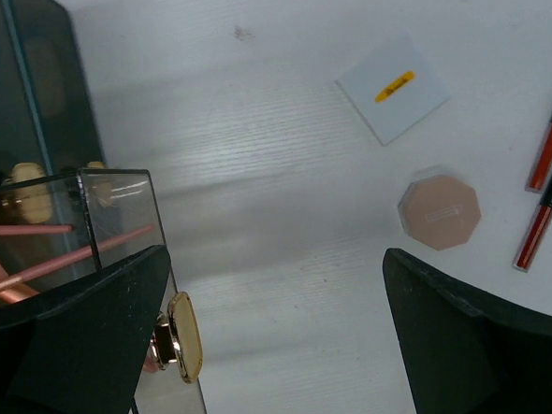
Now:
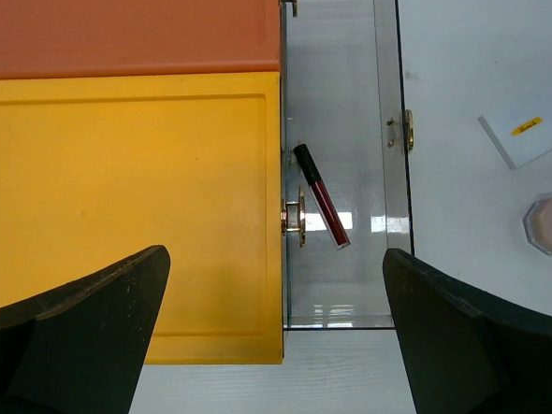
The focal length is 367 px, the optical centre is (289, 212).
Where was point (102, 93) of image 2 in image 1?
out of view
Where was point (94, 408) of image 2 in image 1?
on the gripper
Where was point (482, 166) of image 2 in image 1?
[345, 147]
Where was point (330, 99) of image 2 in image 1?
[142, 86]
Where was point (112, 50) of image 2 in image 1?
out of view
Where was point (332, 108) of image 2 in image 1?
[147, 99]
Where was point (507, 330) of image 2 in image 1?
on the gripper
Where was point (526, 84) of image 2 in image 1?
[395, 22]
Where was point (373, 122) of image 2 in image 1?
[202, 110]
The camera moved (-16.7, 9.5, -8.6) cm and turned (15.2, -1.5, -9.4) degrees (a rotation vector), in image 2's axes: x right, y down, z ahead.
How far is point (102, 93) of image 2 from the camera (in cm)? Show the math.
In image 1: out of view, so can't triangulate
Depth by eye: about 21.4 cm
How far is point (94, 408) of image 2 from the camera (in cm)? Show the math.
In image 1: it moves with the camera, so can't triangulate
Depth by eye: about 9.4 cm
